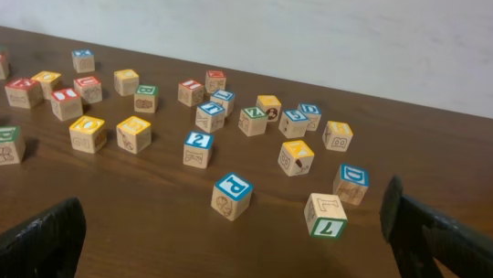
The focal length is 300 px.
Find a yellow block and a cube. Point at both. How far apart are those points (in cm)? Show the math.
Yellow block: pixel (89, 124), depth ≈ 34.9 cm
Cube: pixel (298, 155), depth ≈ 36.0 cm
Offset in the image plane ≈ 25.2 cm
Depth offset = 36.0 - 34.9 = 1.1 cm
Total distance = √(offset in the image plane² + depth offset²) = √(25.2² + 1.1²) = 25.2 cm
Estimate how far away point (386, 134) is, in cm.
49.2
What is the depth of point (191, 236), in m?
0.280
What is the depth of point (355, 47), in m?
0.574
